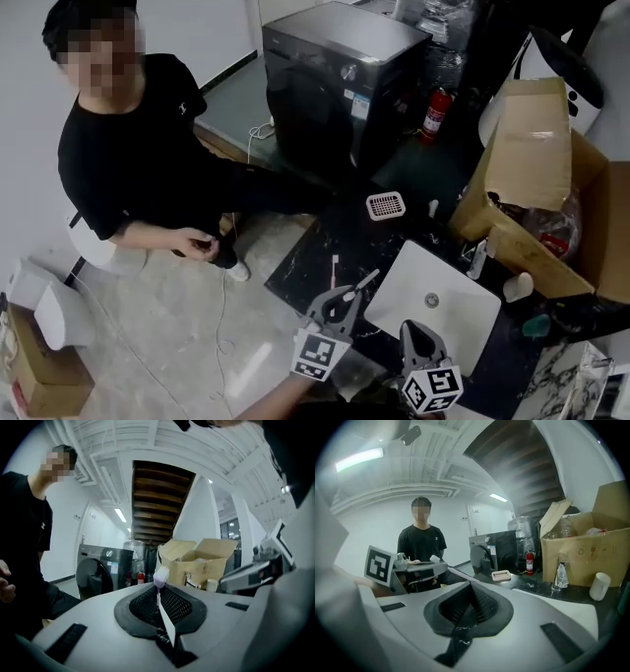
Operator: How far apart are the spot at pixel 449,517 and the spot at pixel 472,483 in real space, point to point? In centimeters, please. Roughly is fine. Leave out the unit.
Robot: 117
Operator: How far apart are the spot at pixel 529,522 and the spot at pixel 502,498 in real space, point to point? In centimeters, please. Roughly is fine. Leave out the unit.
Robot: 211
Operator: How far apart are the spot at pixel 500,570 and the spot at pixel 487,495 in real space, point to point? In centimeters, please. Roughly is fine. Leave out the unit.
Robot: 278
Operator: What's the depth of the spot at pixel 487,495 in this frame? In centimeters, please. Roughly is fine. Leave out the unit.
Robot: 255
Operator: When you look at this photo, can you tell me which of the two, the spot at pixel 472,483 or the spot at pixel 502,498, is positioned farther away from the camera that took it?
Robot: spot at pixel 502,498
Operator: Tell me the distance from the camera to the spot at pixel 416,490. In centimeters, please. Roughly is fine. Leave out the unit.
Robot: 135
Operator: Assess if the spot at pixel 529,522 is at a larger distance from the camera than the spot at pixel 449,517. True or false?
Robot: False
